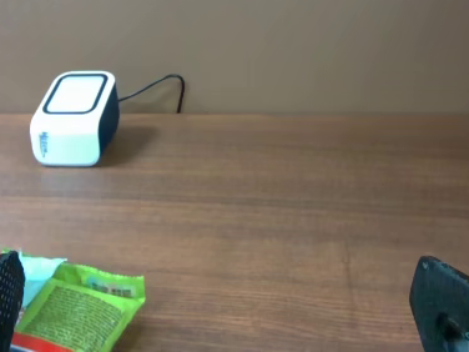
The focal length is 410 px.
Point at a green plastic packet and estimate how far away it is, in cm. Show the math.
Position in the image: (86, 303)
Opposite edges: (31, 302), (130, 321)
Apparent span = √((130 - 31)² + (321 - 302)²) = 101 px
Real span ≈ 6.6 cm
Distance = focal length · real span / apparent span = 410 · 6.6 / 101 = 26.8 cm
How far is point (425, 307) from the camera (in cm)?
8.9
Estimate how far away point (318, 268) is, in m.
0.337
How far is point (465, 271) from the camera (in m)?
0.327
